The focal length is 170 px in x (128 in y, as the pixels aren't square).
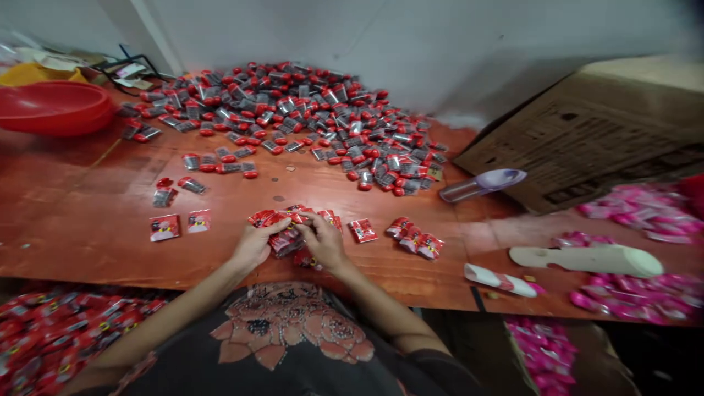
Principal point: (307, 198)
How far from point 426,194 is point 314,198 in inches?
14.17

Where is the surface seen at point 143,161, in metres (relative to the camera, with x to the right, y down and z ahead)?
(-0.454, -0.135, 0.478)

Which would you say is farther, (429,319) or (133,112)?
(429,319)

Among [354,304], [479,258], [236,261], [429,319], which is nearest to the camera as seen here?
[236,261]

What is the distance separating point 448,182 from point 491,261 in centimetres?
31.8

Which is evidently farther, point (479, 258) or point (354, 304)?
point (479, 258)

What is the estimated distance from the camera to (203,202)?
441mm

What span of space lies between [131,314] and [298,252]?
480 millimetres

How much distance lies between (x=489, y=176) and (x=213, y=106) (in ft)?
2.771

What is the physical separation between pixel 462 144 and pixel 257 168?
2.896 ft

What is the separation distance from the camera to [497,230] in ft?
1.758

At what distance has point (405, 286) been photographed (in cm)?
40.0

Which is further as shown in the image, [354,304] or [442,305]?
[442,305]

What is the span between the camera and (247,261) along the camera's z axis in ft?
0.881

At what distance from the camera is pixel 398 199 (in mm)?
515

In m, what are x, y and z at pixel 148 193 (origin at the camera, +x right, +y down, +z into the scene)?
(-0.399, -0.016, 0.431)

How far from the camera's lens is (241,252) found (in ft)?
0.882

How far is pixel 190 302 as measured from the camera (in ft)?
0.806

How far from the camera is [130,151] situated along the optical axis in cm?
48.1

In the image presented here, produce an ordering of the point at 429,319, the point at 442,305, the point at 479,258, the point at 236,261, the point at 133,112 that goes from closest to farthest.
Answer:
the point at 236,261, the point at 442,305, the point at 479,258, the point at 133,112, the point at 429,319

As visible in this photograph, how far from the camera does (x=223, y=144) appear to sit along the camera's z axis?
1.776 ft

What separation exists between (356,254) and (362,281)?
0.459ft

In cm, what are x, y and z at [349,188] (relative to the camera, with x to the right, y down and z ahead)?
(12.4, -4.0, 50.9)
